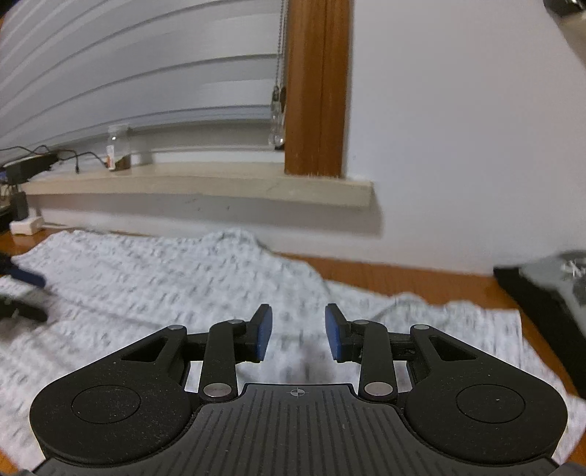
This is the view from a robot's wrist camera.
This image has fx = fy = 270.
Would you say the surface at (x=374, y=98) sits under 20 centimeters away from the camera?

no

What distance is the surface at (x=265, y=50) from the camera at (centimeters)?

roughly 34.6 centimeters

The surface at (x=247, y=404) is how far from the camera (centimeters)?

roughly 5.2 centimeters

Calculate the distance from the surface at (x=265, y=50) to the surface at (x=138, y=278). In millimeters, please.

roughly 372 millimeters

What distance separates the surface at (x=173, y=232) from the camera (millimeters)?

roughly 415 millimeters

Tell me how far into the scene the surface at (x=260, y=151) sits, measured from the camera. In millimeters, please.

roughly 440 millimeters

